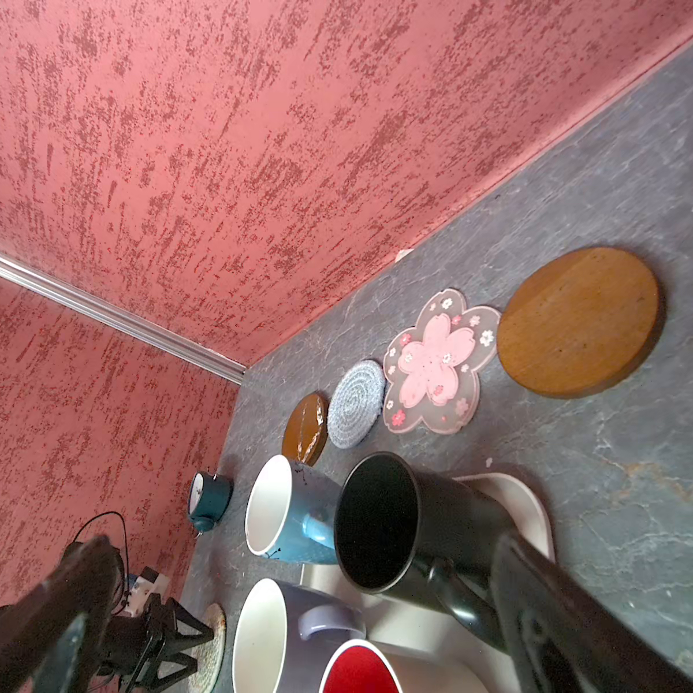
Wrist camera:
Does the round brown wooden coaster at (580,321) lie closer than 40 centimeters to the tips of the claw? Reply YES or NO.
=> YES.
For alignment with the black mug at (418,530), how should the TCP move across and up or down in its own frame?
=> 6.5 centimeters to the right and 9.7 centimeters down.
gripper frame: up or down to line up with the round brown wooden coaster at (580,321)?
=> Down.
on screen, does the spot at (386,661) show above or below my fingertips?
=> Below.
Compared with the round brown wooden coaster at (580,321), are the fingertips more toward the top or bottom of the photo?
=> Bottom.
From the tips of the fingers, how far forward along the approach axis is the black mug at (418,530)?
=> Roughly 8.7 centimeters.
